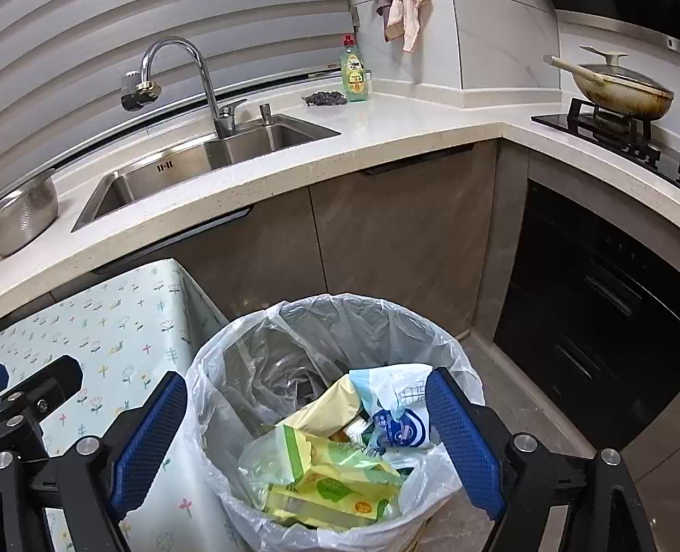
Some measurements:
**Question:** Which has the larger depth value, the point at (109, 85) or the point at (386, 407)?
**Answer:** Looking at the point at (109, 85) and the point at (386, 407), the one further back is the point at (109, 85).

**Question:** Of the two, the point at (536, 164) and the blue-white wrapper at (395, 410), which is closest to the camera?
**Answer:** Of the point at (536, 164) and the blue-white wrapper at (395, 410), the shallower in depth is the blue-white wrapper at (395, 410).

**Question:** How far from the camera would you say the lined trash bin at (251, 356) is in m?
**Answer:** By my estimate, the lined trash bin at (251, 356) is 0.339 m from the camera.

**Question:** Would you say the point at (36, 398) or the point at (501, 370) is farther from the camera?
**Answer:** For the point at (36, 398) versus the point at (501, 370), the deeper object is the point at (501, 370).

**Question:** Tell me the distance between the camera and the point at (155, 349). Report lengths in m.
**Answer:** The depth of the point at (155, 349) is 0.327 m.

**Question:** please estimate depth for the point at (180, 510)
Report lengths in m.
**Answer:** From the viewpoint of this photo, the point at (180, 510) is 0.188 m away.

